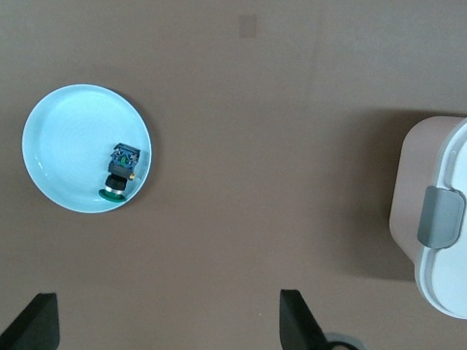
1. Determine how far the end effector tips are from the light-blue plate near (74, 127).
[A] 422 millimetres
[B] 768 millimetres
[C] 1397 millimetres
A
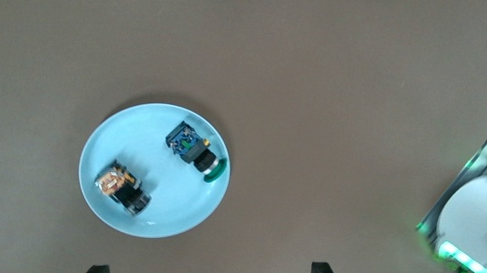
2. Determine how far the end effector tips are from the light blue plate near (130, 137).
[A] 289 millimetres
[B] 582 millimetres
A
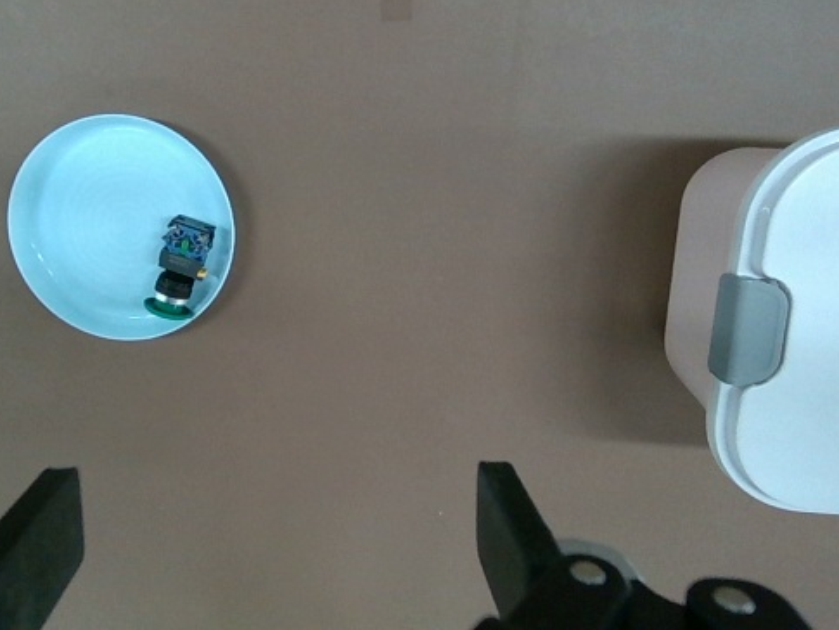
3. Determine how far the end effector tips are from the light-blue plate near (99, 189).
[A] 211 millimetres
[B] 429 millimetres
B
